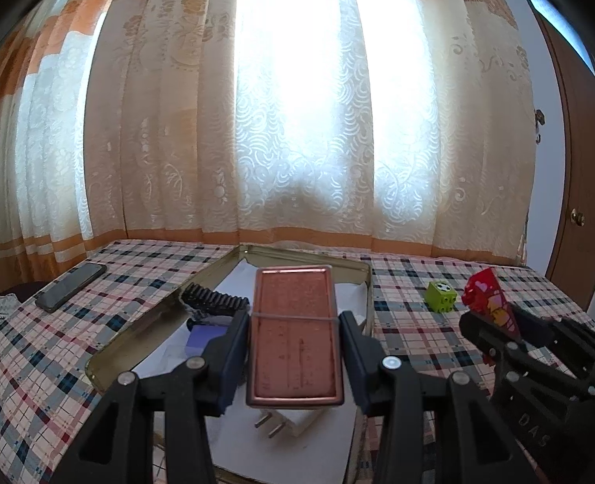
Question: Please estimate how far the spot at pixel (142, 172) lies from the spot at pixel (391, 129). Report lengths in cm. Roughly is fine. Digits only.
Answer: 53

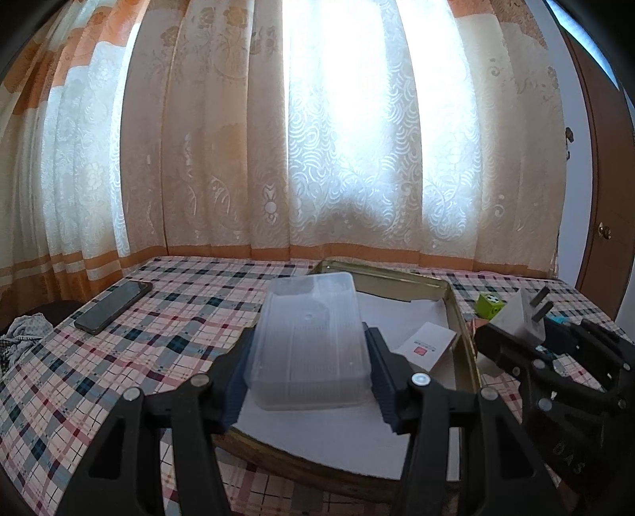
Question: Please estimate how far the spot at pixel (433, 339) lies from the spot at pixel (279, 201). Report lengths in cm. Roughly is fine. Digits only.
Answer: 37

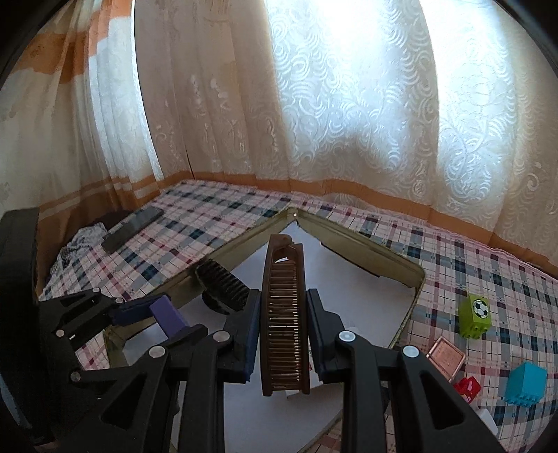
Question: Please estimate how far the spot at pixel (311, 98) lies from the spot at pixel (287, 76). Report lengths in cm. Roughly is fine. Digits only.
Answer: 5

